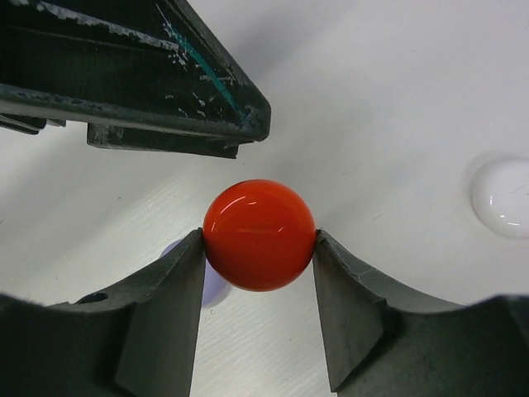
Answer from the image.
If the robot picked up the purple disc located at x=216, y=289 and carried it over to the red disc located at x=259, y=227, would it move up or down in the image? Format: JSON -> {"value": "up"}
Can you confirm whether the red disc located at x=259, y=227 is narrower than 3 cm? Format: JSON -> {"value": false}
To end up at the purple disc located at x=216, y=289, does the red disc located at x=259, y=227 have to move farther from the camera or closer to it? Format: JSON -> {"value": "farther"}
